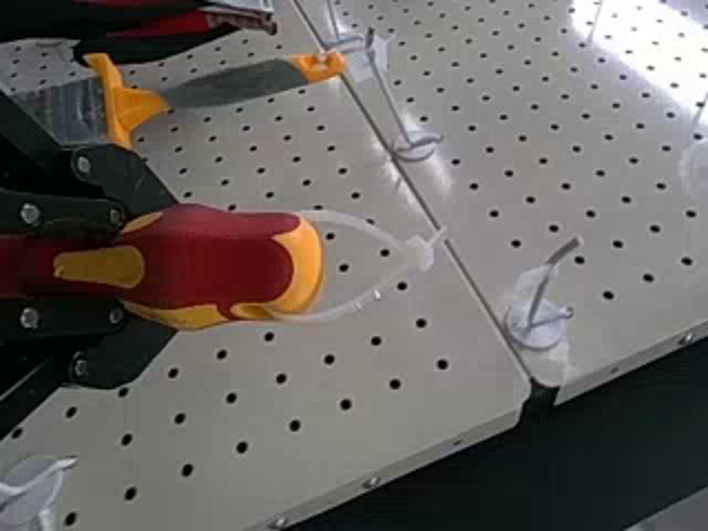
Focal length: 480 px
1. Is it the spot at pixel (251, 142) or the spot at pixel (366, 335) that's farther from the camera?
spot at pixel (251, 142)
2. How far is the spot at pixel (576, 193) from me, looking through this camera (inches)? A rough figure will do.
13
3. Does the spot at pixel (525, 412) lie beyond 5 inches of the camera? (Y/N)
Y.
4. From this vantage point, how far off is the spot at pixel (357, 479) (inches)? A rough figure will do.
9
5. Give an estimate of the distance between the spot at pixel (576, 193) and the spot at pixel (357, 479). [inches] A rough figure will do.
9
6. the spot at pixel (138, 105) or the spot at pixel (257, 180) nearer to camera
spot at pixel (138, 105)
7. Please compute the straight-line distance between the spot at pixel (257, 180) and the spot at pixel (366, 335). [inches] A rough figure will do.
6
